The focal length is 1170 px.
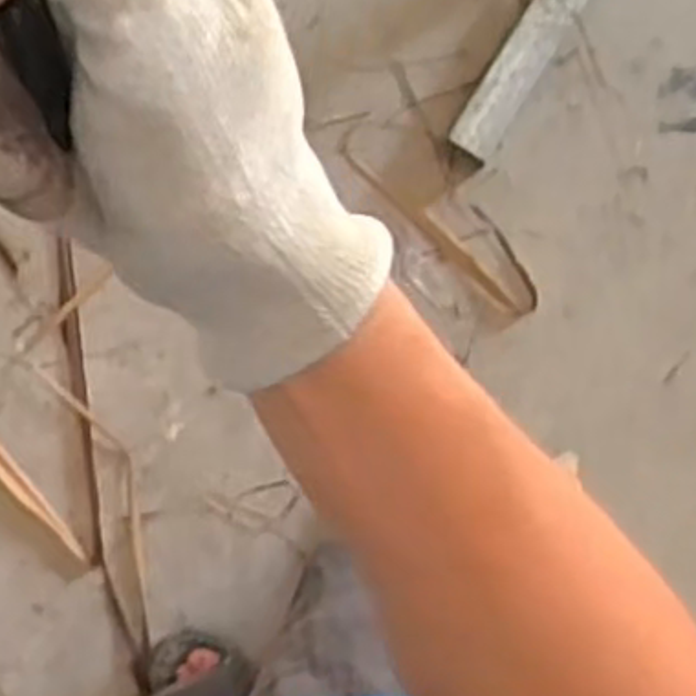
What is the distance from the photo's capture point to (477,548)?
0.288 m

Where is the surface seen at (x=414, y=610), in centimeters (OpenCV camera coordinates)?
(1.7, 6.8, 29.9)

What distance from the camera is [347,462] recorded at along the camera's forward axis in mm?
287

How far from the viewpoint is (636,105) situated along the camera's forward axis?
1.236 meters

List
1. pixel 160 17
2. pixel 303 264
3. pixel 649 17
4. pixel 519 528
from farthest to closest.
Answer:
1. pixel 649 17
2. pixel 519 528
3. pixel 303 264
4. pixel 160 17

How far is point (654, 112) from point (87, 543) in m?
0.754

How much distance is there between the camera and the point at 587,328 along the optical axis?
124.6 cm

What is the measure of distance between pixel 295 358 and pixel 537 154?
3.300 feet

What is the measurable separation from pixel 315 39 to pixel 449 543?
1.073m

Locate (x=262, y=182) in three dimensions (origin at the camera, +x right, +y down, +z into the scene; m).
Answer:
(-0.017, -0.034, 0.243)

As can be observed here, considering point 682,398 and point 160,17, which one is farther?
point 682,398

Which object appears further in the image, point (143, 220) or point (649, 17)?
point (649, 17)

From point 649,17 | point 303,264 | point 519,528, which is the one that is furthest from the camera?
point 649,17

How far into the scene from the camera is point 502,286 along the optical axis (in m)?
1.243

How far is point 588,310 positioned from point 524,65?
0.262m

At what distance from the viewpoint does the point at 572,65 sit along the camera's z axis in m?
1.233

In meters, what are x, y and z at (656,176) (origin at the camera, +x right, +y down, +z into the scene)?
(0.324, -0.180, 1.228)

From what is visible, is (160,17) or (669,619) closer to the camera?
(160,17)

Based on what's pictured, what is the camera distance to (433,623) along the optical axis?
297 mm

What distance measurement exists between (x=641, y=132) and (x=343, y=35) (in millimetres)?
335

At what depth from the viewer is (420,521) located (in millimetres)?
286

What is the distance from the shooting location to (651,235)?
123.3 cm
